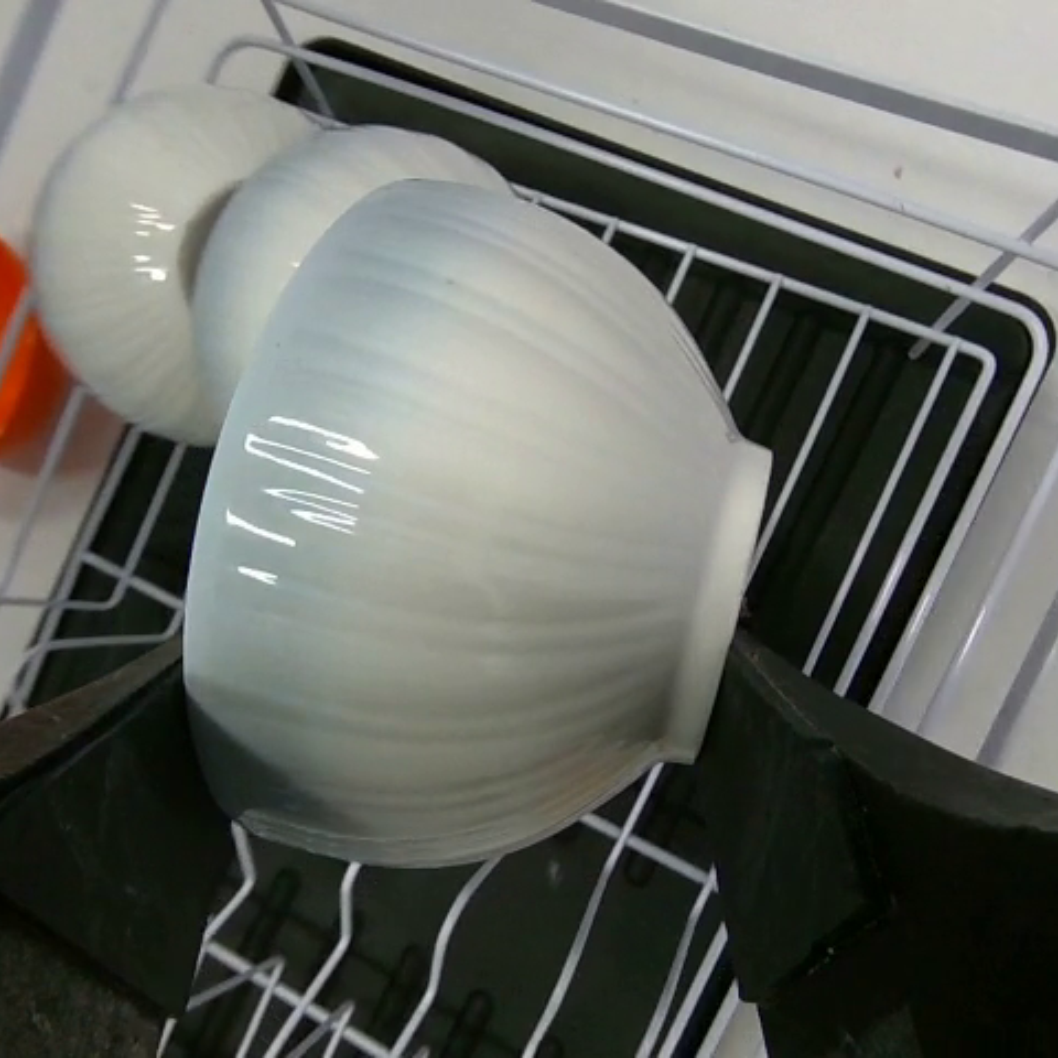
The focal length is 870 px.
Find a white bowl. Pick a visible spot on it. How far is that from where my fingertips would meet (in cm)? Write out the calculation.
Where the fingertips would meet: pixel (468, 632), depth ≈ 14.9 cm
White bowl: pixel (479, 516), depth ≈ 10.3 cm
Forward = object depth - fingertip depth = 10.3 - 14.9 = -4.6 cm
Right of the fingertips ≈ 0.3 cm
Down from the fingertips ≈ -1.9 cm
Distance = sqrt(forward^2 + right^2 + down^2) = sqrt((-4.6)^2 + 0.3^2 + (-1.9)^2) = 5.0 cm
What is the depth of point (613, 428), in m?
0.11
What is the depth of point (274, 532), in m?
0.10
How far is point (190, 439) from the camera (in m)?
0.28
